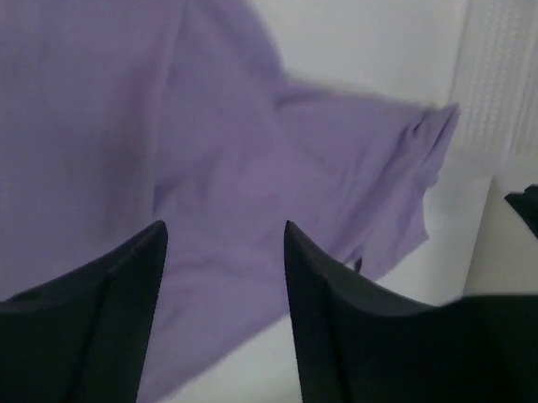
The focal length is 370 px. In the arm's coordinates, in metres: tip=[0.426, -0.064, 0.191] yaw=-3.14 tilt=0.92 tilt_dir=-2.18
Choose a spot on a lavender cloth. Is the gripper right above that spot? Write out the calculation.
Lavender cloth: pixel (126, 126)
Spot straight below the gripper: (98, 177)
Error right in the picture ≈ 0.022 m
Error up in the picture ≈ 0.038 m
Picture right, in the arm's axes = (cos(yaw), sin(yaw)) = (cos(-3.14), sin(-3.14)) = (-1.000, -0.002)
Picture up, in the arm's axes = (-sin(yaw), cos(yaw)) = (0.002, -1.000)
Move = error right * picture right + error up * picture up = 0.022 * (-1.000, -0.002) + 0.038 * (0.002, -1.000) = (-0.022, -0.038) m
New position = tip + move = (0.426, -0.064) + (-0.022, -0.038) = (0.404, -0.102) m
Distance to move = sqrt((-0.022)^2 + (-0.038)^2) = 0.044 m
Lined up (within 0.02 m)? 0.044 >= 0.02, so no
